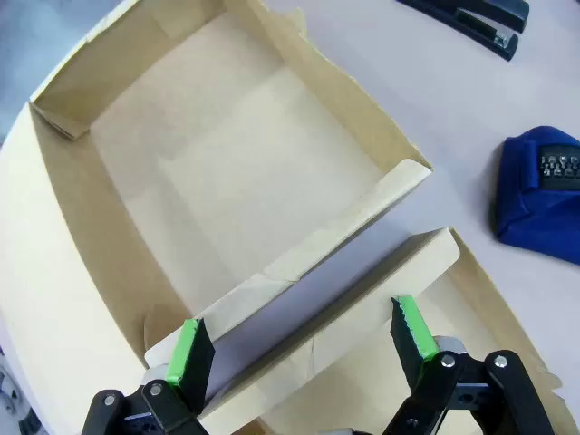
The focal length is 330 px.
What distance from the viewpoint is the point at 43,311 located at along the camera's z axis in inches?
7.23

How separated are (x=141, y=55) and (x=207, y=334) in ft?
0.835

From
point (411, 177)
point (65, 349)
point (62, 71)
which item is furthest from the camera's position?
point (62, 71)

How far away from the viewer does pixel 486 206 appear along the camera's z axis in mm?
225

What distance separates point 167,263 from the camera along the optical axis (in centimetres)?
25.2

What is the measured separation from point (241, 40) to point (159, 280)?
21.8 cm

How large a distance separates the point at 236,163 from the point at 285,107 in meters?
0.060

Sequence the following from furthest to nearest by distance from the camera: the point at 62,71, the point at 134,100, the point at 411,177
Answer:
the point at 134,100 → the point at 62,71 → the point at 411,177

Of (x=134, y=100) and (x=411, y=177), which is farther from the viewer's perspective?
(x=134, y=100)

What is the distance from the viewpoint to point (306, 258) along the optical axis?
0.493 ft

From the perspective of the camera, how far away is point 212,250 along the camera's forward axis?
248mm

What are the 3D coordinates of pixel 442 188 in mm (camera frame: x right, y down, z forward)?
(116, -25, 231)

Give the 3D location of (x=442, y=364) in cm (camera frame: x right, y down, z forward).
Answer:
(4.8, 4.5, 8.9)

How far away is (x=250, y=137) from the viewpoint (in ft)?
0.830

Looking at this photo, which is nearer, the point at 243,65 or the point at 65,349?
the point at 65,349

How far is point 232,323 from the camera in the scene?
147mm

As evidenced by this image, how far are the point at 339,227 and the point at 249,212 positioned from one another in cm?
11.0

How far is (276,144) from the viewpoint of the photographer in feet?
0.820

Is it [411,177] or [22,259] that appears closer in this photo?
[411,177]

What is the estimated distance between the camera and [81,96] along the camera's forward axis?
0.239 meters

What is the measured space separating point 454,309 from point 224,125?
232 millimetres

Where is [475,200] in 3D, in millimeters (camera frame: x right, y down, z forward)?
(144, -17, 227)

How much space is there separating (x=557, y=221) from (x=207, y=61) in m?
0.312
